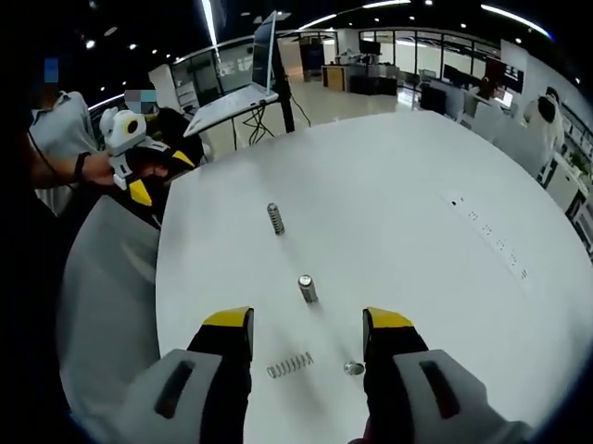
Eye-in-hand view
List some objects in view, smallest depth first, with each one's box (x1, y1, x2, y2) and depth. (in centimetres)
silver metal cylinder: [344, 361, 365, 376]; 17.1 cm
metal spring: [267, 352, 314, 379]; 18.6 cm
silver metal cylinder: [298, 275, 318, 303]; 19.4 cm
silver metal cylinder: [267, 203, 284, 235]; 27.3 cm
laptop: [183, 11, 279, 137]; 46.9 cm

